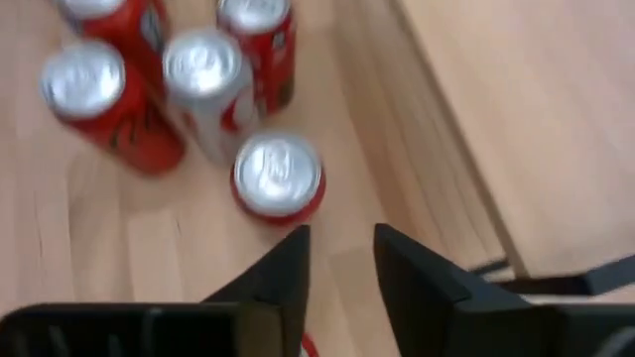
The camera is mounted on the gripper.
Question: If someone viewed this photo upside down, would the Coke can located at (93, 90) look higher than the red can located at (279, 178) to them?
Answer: no

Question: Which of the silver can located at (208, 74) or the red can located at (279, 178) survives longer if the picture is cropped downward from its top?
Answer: the red can

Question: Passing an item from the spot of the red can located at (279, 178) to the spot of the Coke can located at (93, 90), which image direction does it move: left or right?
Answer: left

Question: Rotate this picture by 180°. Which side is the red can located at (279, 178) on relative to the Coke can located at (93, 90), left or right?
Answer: left

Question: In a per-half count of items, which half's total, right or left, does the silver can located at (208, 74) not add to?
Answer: right

